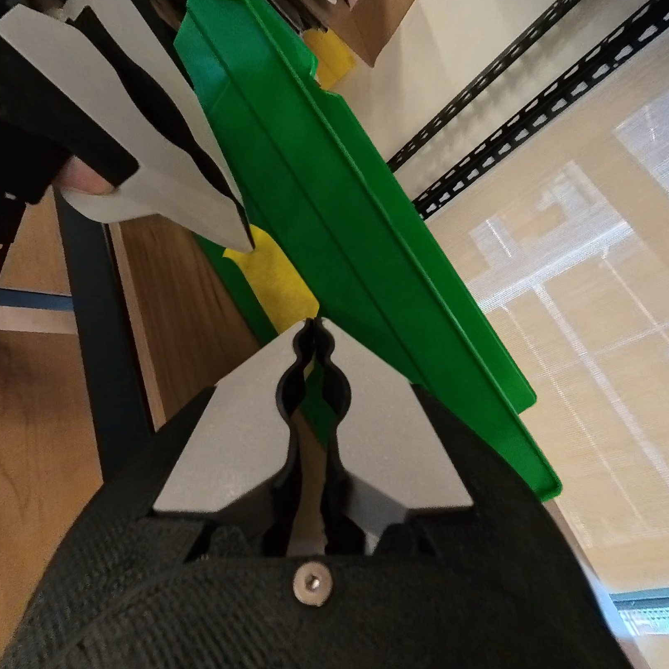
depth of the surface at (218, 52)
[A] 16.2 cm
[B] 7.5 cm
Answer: [A]
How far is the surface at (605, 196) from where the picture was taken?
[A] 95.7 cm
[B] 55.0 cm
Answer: [B]
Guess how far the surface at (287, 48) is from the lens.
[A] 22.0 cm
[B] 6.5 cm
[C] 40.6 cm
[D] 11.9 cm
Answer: [A]
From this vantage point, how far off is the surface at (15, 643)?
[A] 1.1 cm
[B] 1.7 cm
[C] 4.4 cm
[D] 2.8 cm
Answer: [C]
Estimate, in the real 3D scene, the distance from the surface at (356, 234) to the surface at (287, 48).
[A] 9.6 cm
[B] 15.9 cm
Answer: [B]
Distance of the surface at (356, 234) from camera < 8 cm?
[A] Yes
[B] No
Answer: [B]
